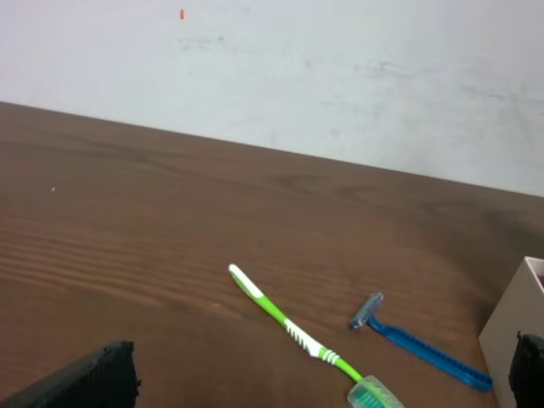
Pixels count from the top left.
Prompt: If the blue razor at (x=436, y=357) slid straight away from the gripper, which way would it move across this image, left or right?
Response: Right

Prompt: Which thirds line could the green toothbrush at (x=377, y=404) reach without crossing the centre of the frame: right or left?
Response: Right

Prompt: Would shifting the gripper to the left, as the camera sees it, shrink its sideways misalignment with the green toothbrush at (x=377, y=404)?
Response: No

